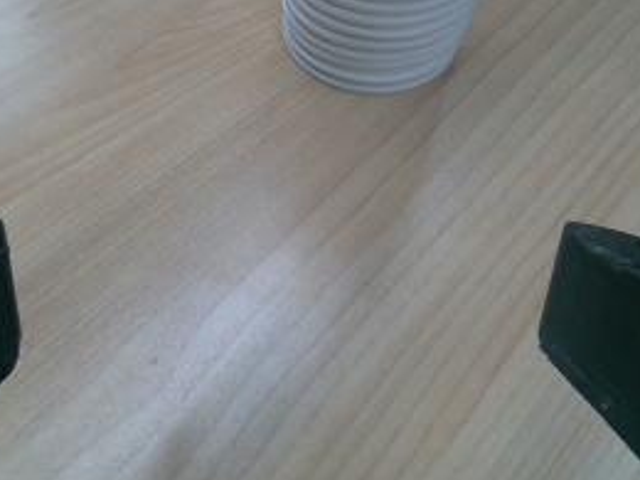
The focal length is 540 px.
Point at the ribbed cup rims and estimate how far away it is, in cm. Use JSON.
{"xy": [382, 16], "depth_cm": 17.6}
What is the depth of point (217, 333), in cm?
16.4
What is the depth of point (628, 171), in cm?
18.5
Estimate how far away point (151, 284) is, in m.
0.173
